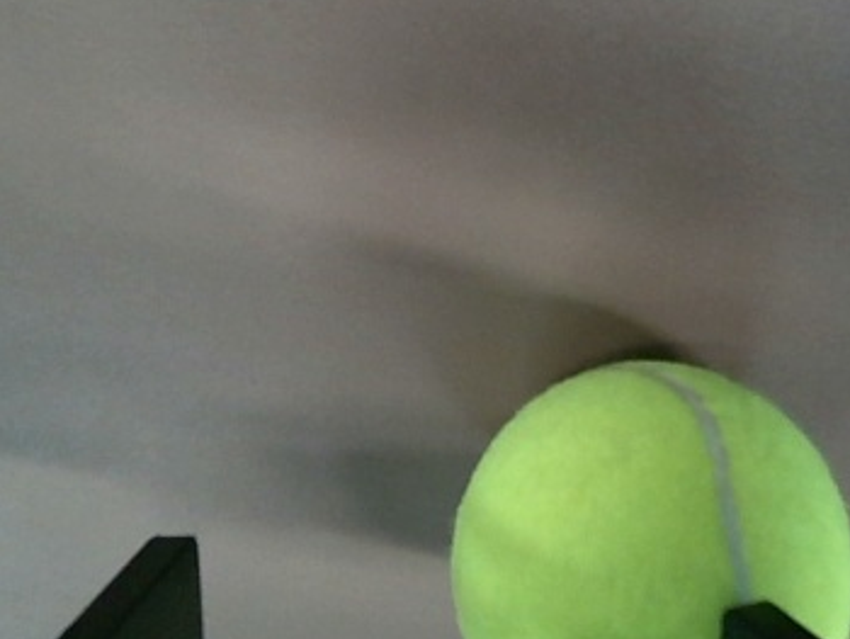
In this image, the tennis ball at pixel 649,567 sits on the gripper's right.
